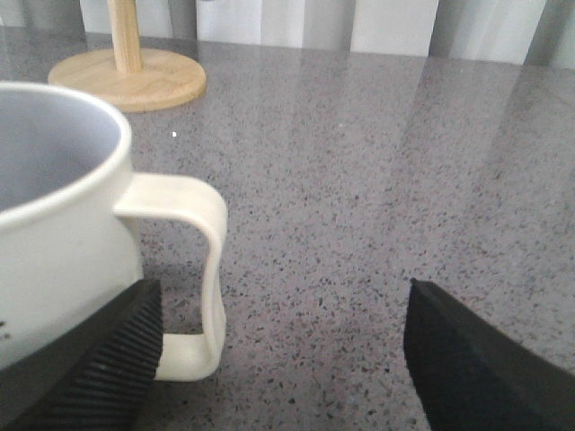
Depth ordering question: pixel (486, 296) in front of pixel (217, 220) relative to the camera? (yes/no)
No
Need the farther of pixel (536, 253) and pixel (52, 78) from the camera.
Pixel (52, 78)
Guess how far pixel (260, 402) is from the lens. Report lengths in inches.
~6.5 inches
